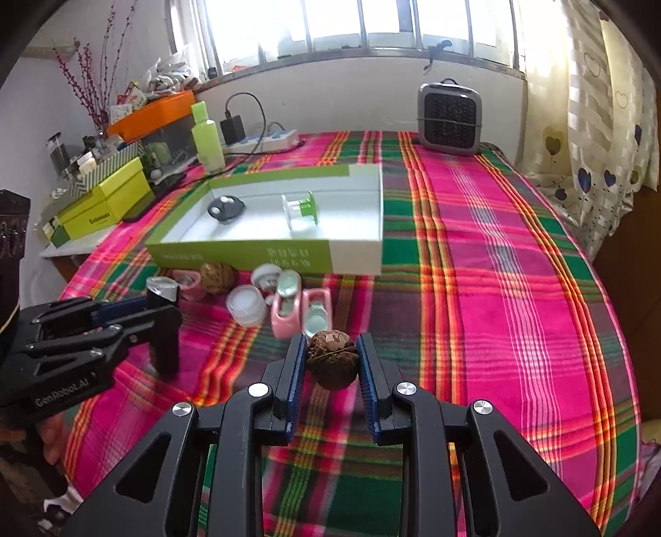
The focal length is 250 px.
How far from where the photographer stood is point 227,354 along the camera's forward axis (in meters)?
0.163

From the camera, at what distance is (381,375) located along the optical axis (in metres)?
0.085

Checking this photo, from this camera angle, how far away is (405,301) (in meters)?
0.177

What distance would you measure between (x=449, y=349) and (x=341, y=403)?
0.075 metres

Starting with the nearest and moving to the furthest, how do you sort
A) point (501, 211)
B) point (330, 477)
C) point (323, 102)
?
point (330, 477)
point (501, 211)
point (323, 102)

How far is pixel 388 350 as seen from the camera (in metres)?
0.152

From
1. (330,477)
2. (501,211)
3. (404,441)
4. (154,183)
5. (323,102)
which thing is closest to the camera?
(404,441)

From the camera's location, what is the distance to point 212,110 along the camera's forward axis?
589mm

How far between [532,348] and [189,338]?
0.255m

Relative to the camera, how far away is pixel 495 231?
21.9 centimetres

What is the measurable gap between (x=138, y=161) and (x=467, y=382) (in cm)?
69.0

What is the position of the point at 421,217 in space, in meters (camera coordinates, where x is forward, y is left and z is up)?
(0.245, -0.095, 0.061)

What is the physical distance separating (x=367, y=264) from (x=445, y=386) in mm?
104

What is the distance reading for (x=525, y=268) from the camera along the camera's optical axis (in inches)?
7.07

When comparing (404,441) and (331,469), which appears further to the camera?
(331,469)

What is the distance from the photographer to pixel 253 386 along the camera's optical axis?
7.9cm

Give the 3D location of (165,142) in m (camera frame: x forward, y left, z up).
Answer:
(0.514, 0.442, 0.366)

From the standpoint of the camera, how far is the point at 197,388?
0.144 metres

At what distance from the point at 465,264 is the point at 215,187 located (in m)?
0.328

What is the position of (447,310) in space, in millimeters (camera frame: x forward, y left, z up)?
(166, -84, -23)

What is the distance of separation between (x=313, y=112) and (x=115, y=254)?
57.4 centimetres

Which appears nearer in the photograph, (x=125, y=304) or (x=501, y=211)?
(x=125, y=304)

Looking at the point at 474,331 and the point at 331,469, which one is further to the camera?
the point at 474,331
